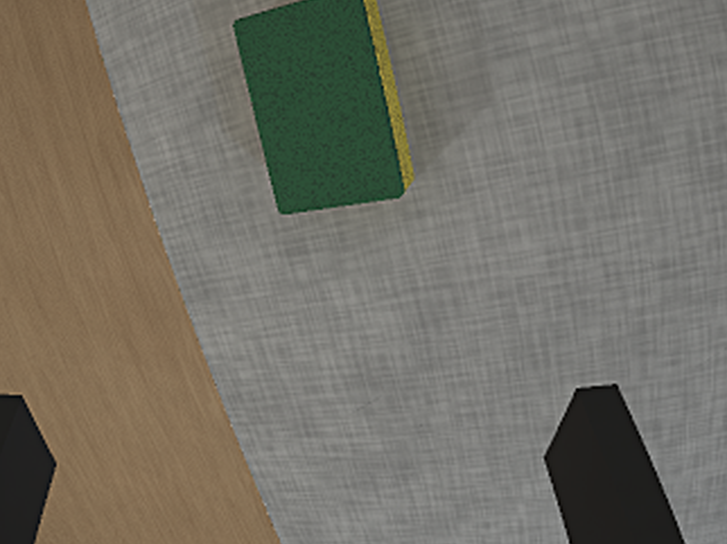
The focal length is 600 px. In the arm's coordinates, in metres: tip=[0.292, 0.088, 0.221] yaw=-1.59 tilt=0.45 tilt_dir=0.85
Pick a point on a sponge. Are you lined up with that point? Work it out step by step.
Sponge: at (326, 102)
Going straight down, the gripper lands at: (446, 172)
Offset right in the image ≈ -0.059 m
Offset up in the image ≈ 0.041 m
Image right, in the arm's axes = (cos(yaw), sin(yaw)) = (cos(-1.59), sin(-1.59)) = (-0.019, -1.000)
Image up, in the arm's axes = (-sin(yaw), cos(yaw)) = (1.000, -0.019)
Move = offset right × image right + offset up × image up = -0.059 × (-0.019, -1.000) + 0.041 × (1.000, -0.019) = (0.042, 0.058) m
Target = tip + move = (0.292, 0.088) + (0.042, 0.058) = (0.334, 0.146) m
Distance to move = √(0.042² + 0.058²) = 0.072 m
Lined up (within 0.02 m)? 0.072 ≥ 0.02, so no
